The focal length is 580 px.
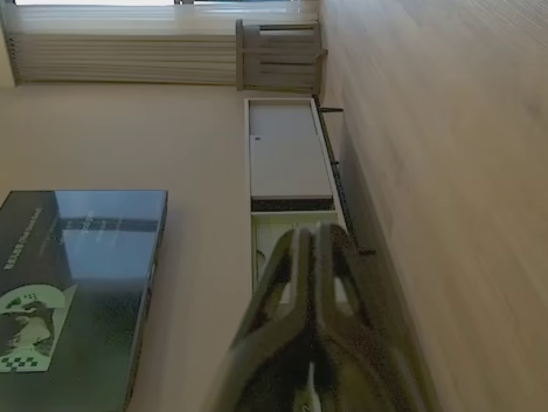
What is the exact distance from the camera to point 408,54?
1732 mm

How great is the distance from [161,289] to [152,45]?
221.6 centimetres

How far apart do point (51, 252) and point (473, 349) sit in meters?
1.788

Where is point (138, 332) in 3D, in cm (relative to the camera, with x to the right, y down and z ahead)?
(-46.5, 43.7, 208.7)

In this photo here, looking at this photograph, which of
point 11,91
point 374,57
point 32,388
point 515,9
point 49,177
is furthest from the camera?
point 11,91

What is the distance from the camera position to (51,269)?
2.393 m

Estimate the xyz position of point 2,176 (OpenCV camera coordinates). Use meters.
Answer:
(-1.466, -0.165, 3.222)

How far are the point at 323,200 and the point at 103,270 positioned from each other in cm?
91.6

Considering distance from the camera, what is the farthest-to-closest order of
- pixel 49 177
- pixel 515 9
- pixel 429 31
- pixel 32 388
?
pixel 49 177
pixel 32 388
pixel 429 31
pixel 515 9

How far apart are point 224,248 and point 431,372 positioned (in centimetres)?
112.4

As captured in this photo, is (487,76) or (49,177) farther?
(49,177)

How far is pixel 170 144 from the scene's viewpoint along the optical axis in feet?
11.027

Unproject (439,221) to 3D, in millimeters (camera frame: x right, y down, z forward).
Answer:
(447, 44, 1543)

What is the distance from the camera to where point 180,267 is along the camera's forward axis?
2.488 meters

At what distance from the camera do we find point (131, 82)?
13.878 feet

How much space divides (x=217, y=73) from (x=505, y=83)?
312.6cm

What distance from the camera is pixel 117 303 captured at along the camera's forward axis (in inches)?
87.08

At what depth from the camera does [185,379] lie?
79.68 inches

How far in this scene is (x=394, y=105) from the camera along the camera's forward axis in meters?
1.943

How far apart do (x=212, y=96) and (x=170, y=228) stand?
1.415m

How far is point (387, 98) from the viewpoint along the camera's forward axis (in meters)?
2.042

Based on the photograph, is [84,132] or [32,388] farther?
[84,132]

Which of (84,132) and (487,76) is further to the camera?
(84,132)
